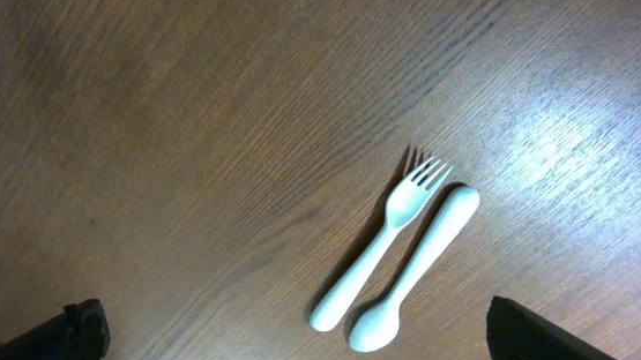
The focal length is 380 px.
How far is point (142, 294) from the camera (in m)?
0.290
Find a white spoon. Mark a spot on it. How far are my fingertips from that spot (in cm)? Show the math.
Where the fingertips would meet: at (286, 320), depth ≈ 9.5 cm
White spoon: at (377, 324), depth ≈ 29.0 cm
Ahead = object depth - fingertip depth = 29.0 - 9.5 = 19.5 cm
Right of the fingertips ≈ 7.0 cm
Down from the fingertips ≈ 7.5 cm
Straight-line distance = √(ahead² + right² + down²) = √(19.5² + 7.0² + 7.5²) = 22.0 cm
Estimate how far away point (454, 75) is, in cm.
23.2
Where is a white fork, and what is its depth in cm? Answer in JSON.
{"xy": [408, 200], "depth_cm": 25.4}
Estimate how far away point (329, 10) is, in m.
0.220
